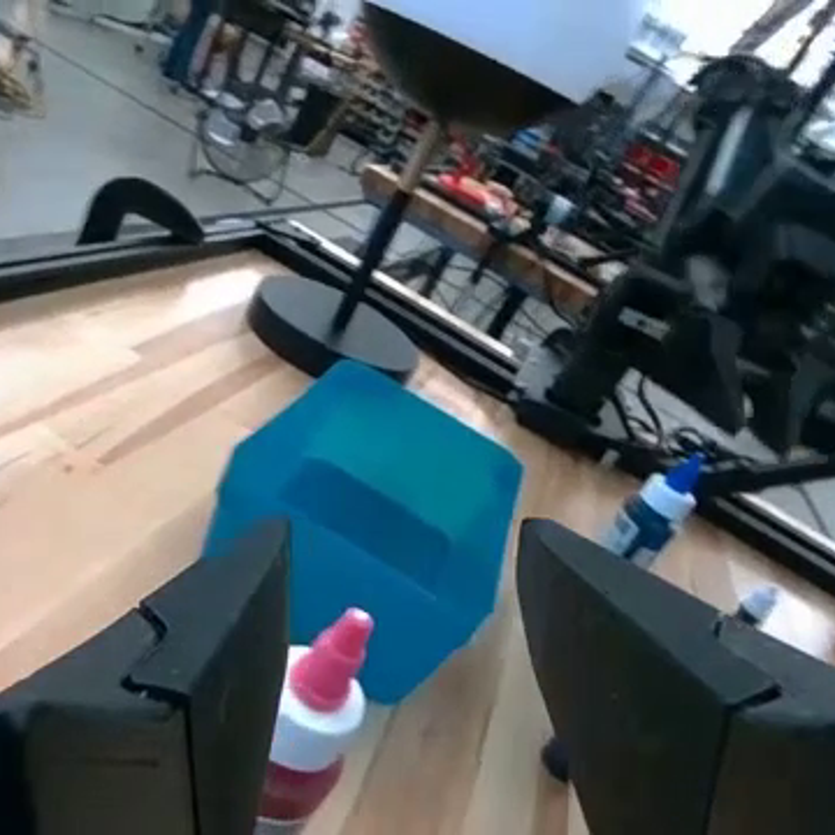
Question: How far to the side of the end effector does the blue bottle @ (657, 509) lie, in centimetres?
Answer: right: 16.8

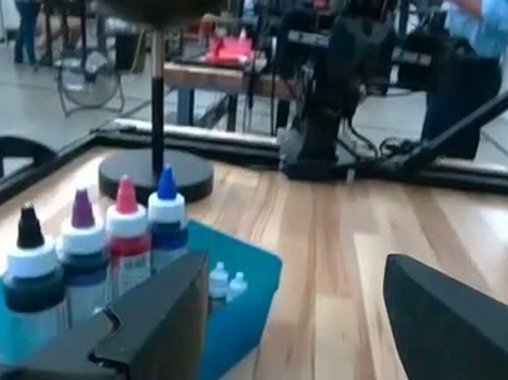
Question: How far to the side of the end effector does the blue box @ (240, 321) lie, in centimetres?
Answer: left: 2.5

